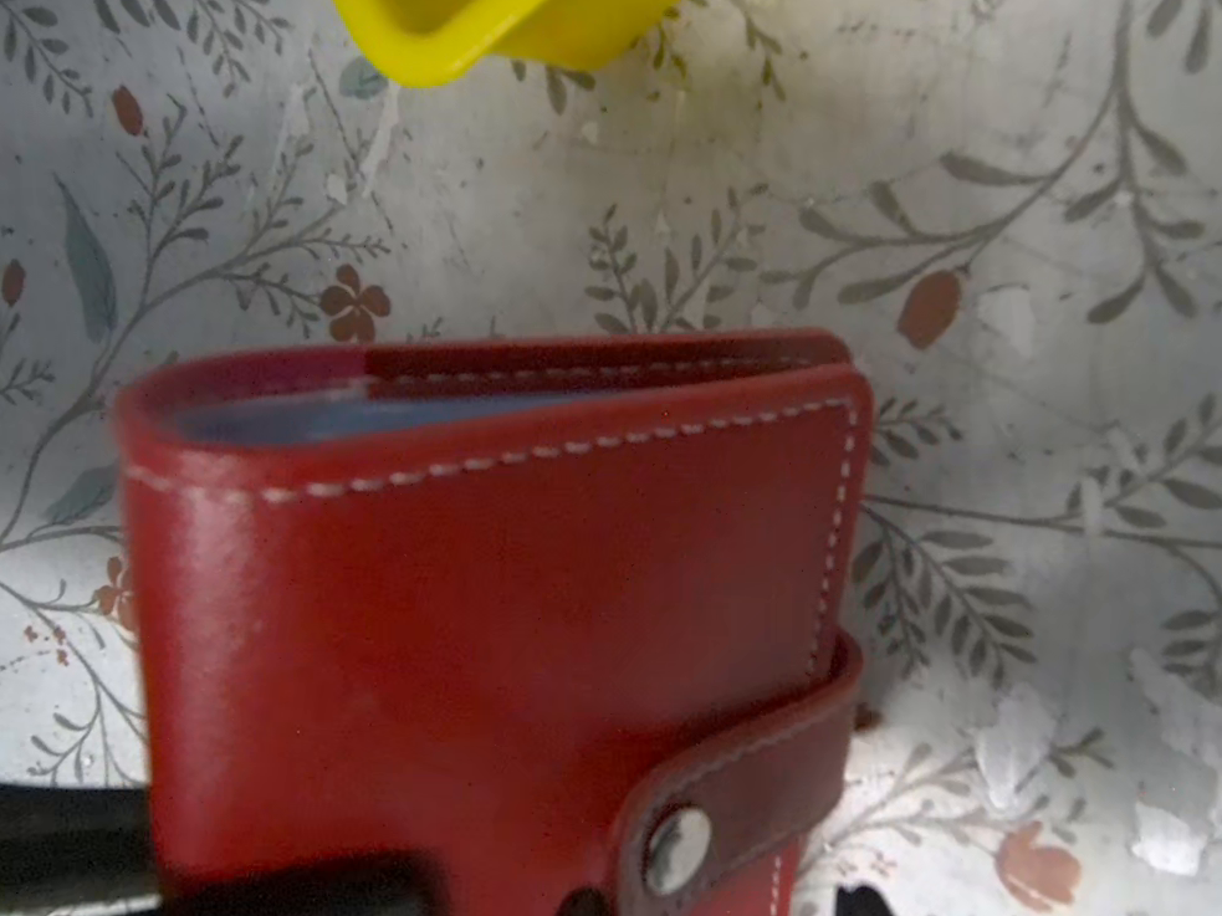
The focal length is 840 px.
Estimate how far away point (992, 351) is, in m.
0.12
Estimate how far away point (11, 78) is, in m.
0.17
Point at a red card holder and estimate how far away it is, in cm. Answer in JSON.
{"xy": [485, 563], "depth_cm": 7.4}
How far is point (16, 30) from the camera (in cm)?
16.8
